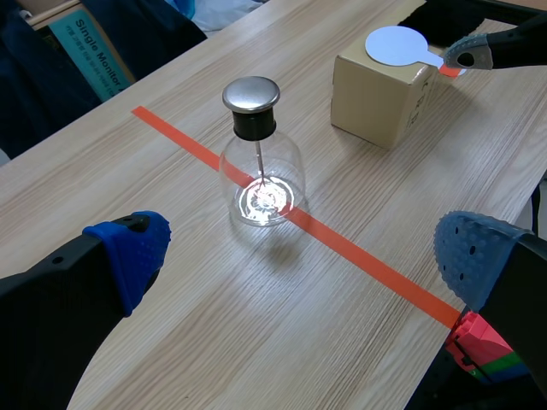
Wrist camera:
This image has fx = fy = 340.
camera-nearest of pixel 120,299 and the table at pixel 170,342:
pixel 120,299
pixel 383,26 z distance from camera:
41.7 cm
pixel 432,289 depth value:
32.9 cm
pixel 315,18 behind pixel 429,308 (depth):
32.3 cm
